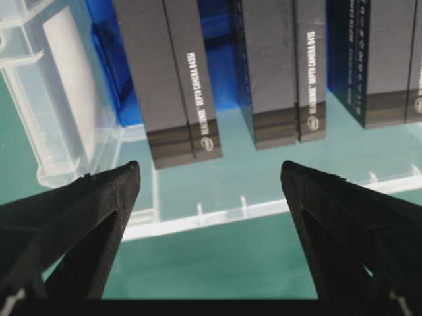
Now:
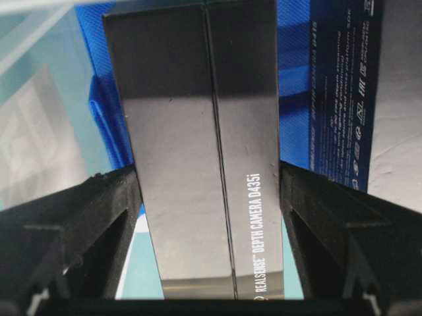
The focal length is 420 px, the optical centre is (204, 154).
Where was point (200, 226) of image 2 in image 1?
[162, 87]
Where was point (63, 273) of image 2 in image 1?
on the gripper
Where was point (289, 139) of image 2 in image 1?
[220, 65]
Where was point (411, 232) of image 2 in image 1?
on the gripper
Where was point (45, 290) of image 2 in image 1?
on the gripper
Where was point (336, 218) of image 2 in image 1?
on the gripper
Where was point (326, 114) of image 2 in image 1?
[237, 38]
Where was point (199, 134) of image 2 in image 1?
[157, 28]
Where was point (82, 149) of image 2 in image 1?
[89, 62]
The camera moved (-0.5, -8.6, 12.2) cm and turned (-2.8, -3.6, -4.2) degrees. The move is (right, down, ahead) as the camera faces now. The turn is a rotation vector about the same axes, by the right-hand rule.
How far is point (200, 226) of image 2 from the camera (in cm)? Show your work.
In image 1: (162, 87)
Lens distortion: small
Without the rotation = (162, 87) rotated by (2.8, 3.6, 4.2) degrees = (194, 64)
Shift in y = 64 - 226 = -162 px
Pixels from centre = 64 - 154 = -90 px
Depth = (focal length × move down - pixels from centre × move ahead) / shift = (420 × (-8.6) - (-90) × 12.2) / (-162) = (-3612 - (-1098)) / (-162) = -2514 / (-162) = 15.5 cm
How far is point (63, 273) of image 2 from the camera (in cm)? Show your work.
In image 1: it moves with the camera, so can't triangulate
Depth by eye ≈ 9.3 cm
